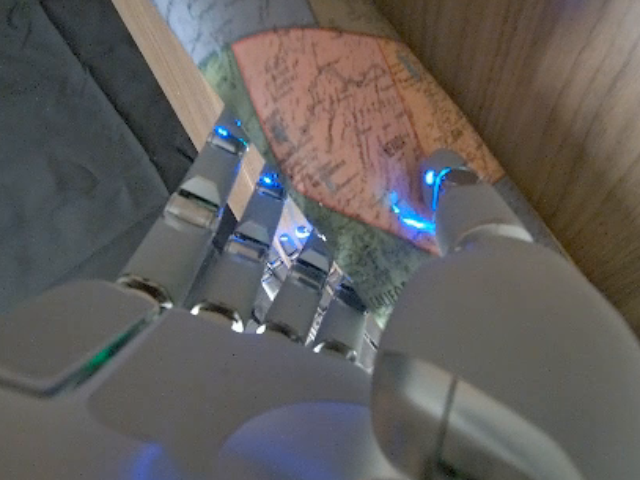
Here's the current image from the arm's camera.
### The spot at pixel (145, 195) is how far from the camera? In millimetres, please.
736 mm

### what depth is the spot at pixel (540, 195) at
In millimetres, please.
181 mm

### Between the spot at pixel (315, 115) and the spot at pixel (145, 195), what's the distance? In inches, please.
27.9 in

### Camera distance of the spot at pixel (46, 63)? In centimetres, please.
53.0 cm

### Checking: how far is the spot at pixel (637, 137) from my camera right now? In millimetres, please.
134 mm

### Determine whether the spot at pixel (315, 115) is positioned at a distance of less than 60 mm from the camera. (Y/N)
N

